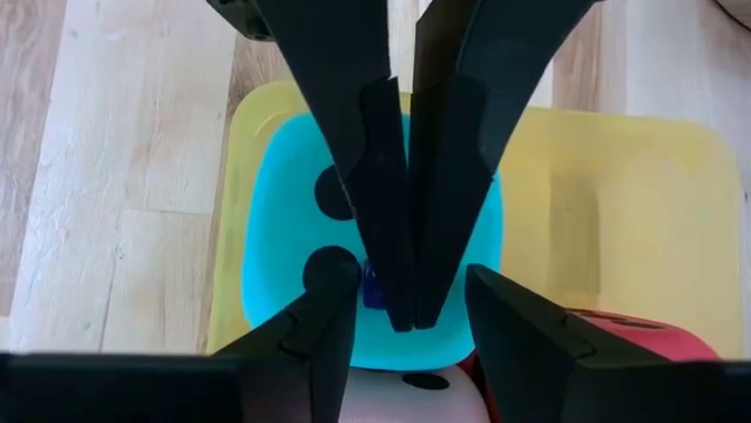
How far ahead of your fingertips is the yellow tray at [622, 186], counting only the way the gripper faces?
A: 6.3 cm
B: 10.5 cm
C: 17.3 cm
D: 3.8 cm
B
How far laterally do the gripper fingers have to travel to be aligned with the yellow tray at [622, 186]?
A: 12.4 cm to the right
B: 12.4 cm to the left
A
